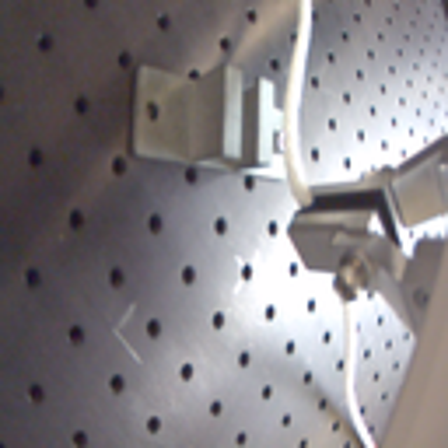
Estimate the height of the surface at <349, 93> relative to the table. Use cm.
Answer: Its height is 0.0 centimetres.
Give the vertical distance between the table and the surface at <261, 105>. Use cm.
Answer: It's 2.7 centimetres up.
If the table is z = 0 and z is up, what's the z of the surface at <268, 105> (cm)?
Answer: It's 2.8 centimetres up.
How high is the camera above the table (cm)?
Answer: The camera is at 14.4 centimetres.
